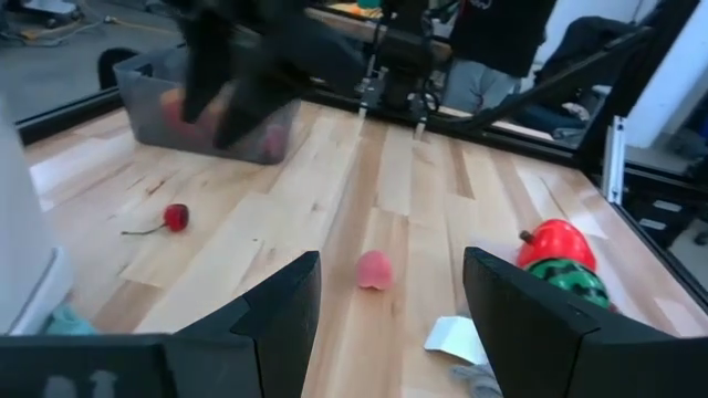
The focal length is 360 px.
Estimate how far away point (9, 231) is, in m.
0.171
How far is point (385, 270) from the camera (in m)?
0.295
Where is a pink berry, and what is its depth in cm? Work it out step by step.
Pixel: (375, 269)
Opposite edges: (375, 250), (375, 289)
Size in the image = 289 - 250 = 39 px
Real size: about 3.2 cm
Depth = focal length * real size / size in the image = 360 * 3.2 / 39 = 29.5 cm
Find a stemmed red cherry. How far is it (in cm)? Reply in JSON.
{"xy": [175, 217], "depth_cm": 30.2}
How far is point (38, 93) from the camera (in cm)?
207.9
